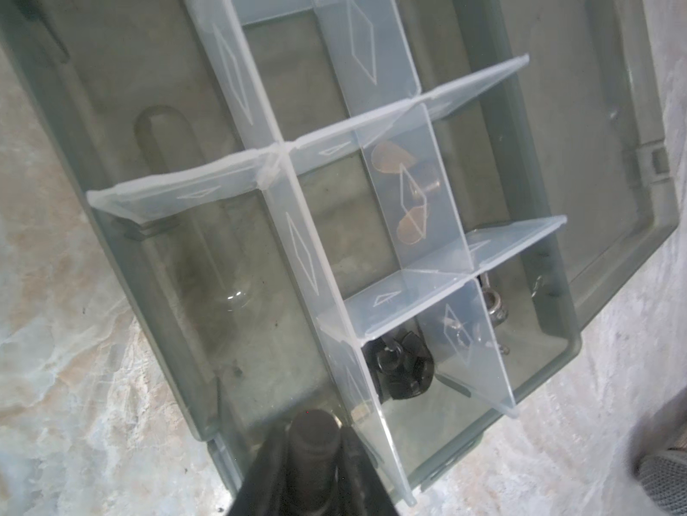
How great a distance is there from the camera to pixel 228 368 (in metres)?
0.142

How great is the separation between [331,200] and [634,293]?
11.70 inches

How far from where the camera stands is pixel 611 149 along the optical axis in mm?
267

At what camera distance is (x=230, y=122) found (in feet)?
0.470

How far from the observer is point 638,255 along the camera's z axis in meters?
0.287

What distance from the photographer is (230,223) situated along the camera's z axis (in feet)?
0.466

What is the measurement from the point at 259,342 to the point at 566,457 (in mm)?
275

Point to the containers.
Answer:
(571,353)

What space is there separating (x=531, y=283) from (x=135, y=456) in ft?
0.789

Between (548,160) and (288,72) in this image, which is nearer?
(288,72)

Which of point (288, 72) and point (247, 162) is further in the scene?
point (288, 72)

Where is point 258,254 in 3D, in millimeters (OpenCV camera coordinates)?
(-46, -1, 148)

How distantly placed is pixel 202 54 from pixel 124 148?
5.7cm

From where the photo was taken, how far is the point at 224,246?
0.141m

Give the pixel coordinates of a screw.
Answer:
(311, 431)

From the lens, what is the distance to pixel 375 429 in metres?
0.125

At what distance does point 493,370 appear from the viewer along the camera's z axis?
0.480ft

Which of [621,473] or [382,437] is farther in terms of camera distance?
[621,473]

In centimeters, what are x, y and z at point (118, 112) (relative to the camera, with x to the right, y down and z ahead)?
(-10.4, -6.3, 12.4)
